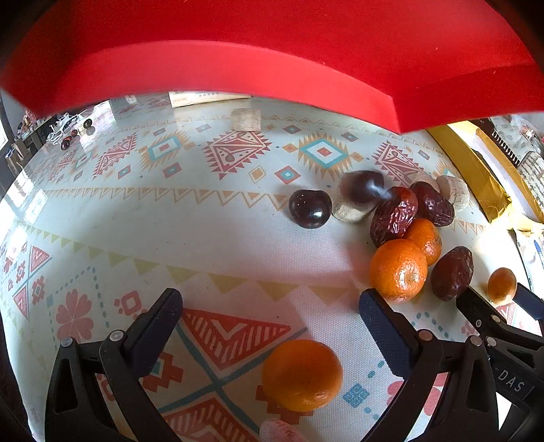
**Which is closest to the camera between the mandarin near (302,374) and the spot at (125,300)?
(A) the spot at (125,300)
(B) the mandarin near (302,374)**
(B) the mandarin near (302,374)

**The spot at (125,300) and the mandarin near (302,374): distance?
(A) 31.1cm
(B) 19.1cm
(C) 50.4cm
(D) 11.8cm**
(D) 11.8cm

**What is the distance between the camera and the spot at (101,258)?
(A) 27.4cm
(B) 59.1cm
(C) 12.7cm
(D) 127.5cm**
(C) 12.7cm

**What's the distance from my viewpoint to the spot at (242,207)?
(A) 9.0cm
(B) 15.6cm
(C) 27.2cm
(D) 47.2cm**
(B) 15.6cm

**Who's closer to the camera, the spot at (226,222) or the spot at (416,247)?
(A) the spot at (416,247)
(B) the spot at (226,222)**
(A) the spot at (416,247)

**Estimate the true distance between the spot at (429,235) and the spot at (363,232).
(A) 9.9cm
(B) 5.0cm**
(B) 5.0cm

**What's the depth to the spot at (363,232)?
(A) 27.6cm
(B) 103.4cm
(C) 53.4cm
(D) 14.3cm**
(D) 14.3cm

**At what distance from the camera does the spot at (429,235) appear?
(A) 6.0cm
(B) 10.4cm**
(B) 10.4cm

